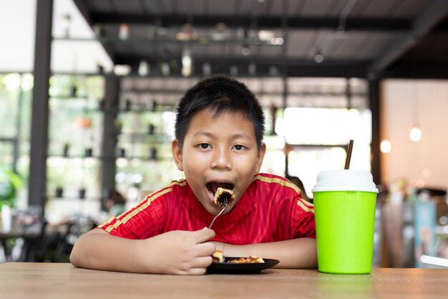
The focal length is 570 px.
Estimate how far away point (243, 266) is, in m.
0.874
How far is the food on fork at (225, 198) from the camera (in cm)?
110.4
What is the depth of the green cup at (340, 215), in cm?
93.1
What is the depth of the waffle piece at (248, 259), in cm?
93.2
